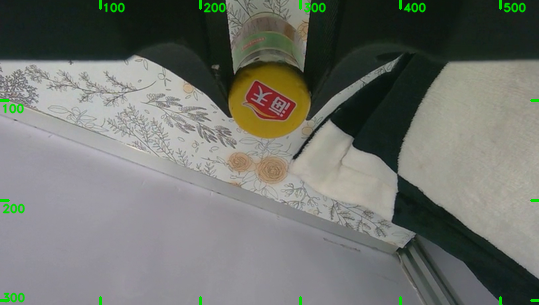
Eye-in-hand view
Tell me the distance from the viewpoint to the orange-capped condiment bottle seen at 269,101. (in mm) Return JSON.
{"result_mm": 111}
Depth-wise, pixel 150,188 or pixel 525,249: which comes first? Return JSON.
{"result": "pixel 525,249"}
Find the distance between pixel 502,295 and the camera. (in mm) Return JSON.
{"result_mm": 230}
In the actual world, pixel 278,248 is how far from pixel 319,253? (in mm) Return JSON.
{"result_mm": 66}
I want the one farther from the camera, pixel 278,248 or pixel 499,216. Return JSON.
{"result": "pixel 278,248"}
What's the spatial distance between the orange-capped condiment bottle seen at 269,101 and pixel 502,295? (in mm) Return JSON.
{"result_mm": 257}
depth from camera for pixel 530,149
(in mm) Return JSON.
{"result_mm": 167}
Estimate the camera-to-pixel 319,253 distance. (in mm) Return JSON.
{"result_mm": 375}
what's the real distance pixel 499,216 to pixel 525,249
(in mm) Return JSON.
{"result_mm": 22}
